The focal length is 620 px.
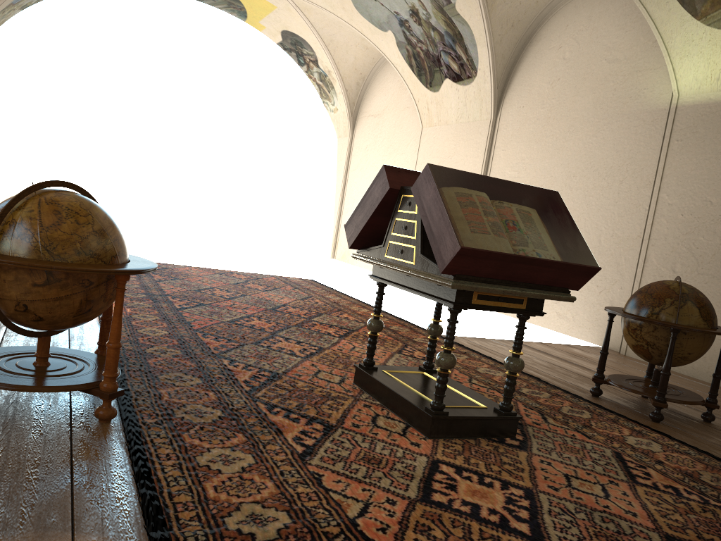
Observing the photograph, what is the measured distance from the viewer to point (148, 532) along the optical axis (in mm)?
2737

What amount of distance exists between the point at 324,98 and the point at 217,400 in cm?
1870

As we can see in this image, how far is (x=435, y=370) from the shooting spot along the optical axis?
5846 millimetres

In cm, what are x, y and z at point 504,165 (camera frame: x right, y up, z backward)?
(315, 257, -1364)

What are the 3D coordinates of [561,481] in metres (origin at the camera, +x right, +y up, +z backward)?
(1.32, -1.30, -4.09)

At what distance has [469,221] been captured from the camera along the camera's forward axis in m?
4.24

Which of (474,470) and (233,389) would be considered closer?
(474,470)

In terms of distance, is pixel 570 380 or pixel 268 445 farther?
pixel 570 380

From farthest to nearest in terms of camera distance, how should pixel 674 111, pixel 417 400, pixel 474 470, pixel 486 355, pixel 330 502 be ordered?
pixel 674 111, pixel 486 355, pixel 417 400, pixel 474 470, pixel 330 502

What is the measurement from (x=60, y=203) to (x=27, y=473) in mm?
1571

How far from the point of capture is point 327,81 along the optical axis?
20717mm

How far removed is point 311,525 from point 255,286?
8370 mm

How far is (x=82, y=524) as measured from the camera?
2.73 meters

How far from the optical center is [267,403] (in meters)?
4.70

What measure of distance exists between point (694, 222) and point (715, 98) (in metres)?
1.85

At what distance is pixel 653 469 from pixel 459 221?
2.37 metres

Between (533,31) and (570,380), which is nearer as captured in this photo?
(570,380)

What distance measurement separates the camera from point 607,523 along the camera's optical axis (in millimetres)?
3545

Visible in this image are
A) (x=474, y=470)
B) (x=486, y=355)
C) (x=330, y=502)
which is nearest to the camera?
(x=330, y=502)

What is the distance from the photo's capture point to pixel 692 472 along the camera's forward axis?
4.70 m

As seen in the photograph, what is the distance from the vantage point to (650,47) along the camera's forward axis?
10.5 metres

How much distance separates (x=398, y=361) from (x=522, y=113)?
8.36 m

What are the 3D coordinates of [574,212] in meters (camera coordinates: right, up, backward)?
(3.99, 1.32, -11.65)
